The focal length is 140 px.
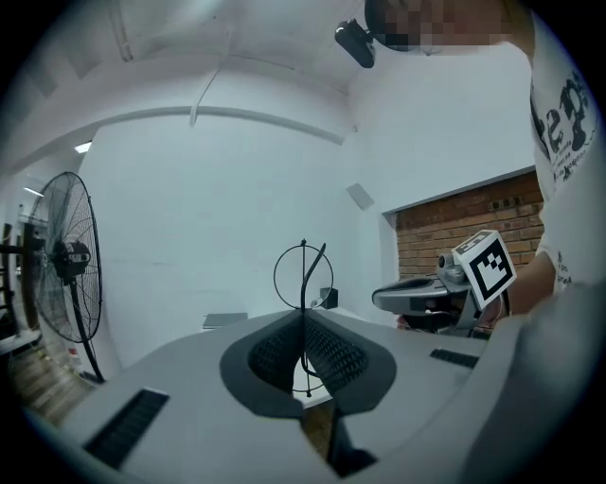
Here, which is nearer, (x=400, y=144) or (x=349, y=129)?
(x=400, y=144)

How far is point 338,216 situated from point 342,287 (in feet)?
1.81

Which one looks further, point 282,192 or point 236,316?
point 282,192

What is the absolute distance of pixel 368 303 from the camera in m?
1.05

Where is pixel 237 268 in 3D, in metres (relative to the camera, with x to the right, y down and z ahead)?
(-0.376, 0.157, 0.771)

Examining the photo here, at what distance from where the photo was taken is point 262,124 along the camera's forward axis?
93.4 cm

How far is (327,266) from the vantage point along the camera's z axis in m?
0.99

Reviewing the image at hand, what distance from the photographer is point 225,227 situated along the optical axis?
2.538 ft

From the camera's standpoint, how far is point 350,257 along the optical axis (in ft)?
3.54

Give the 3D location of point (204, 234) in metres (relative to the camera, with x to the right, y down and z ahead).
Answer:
(-0.562, -0.039, 0.722)

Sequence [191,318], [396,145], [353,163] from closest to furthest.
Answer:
[191,318], [396,145], [353,163]

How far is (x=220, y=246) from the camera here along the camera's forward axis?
750 mm

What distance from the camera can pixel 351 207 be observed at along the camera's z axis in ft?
3.77

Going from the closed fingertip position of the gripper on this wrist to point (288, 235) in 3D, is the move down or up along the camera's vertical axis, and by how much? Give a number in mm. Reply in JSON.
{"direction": "up", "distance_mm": 91}

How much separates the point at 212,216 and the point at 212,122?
2.537ft

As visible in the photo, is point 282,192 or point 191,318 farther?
point 282,192

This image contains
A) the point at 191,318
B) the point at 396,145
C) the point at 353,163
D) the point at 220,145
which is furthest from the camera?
the point at 353,163

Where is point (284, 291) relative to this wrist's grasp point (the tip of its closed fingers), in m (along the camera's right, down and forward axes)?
(-0.121, 0.258, 0.747)

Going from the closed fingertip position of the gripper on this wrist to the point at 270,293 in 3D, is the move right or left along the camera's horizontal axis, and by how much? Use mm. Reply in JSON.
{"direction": "left", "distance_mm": 203}

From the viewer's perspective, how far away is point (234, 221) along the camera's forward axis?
0.80m

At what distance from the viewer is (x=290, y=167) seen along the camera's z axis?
976mm

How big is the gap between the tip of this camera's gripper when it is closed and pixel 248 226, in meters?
0.80

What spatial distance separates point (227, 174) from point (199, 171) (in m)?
0.19

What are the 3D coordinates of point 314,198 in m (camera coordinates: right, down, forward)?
(0.089, -0.322, 1.020)

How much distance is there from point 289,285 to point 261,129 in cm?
117.3

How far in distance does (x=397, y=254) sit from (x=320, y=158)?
3.404ft

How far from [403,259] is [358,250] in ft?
1.30
